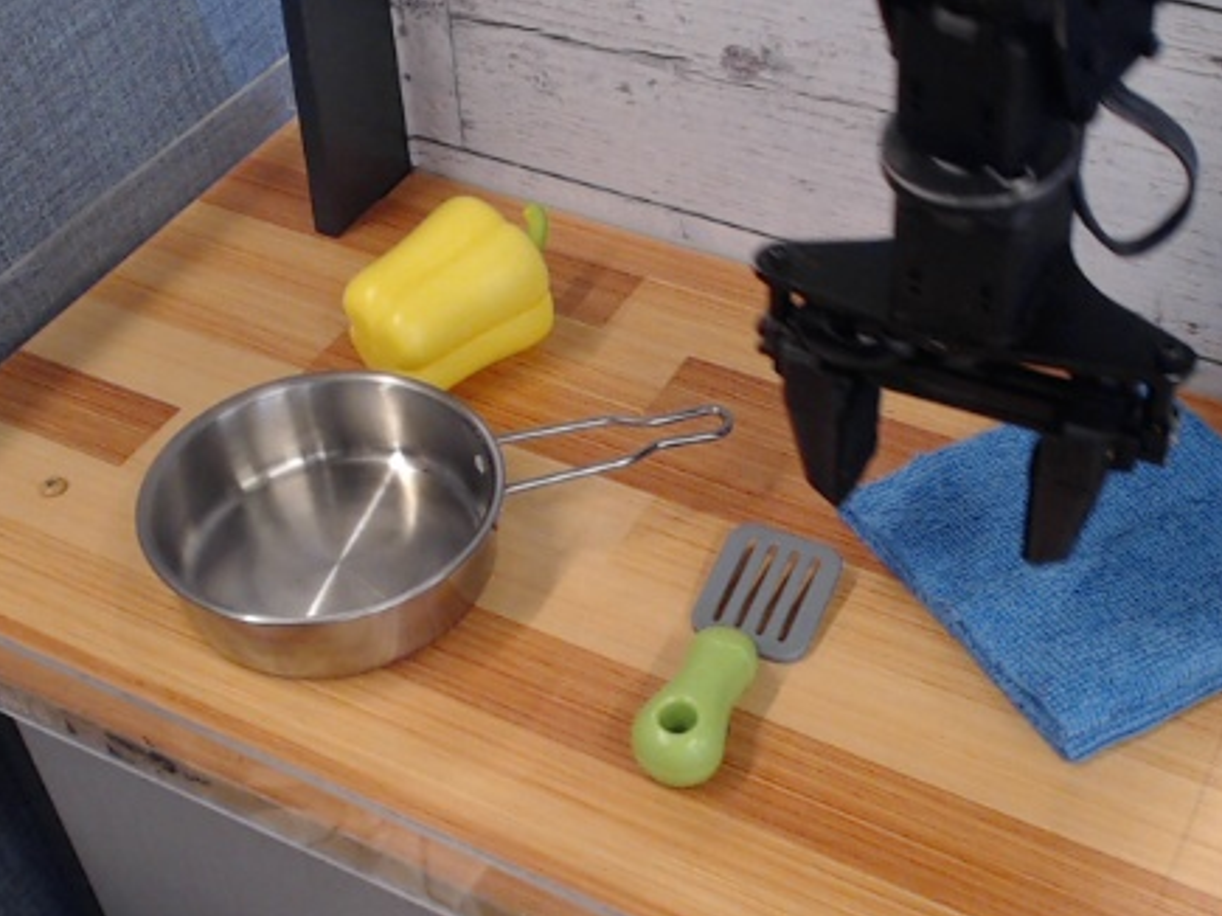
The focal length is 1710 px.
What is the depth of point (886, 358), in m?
0.40
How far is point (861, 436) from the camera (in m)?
0.44
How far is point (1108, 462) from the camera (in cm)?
38.7
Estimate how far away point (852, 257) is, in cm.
40.0
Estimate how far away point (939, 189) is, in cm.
34.3
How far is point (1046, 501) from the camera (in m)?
0.40
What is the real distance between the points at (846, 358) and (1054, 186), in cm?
7.6
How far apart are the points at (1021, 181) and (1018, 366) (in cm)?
6.5
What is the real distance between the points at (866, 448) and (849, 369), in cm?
3.9
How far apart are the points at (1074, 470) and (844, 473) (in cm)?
6.6
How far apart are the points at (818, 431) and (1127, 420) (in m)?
0.07
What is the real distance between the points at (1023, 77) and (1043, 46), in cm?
0.7
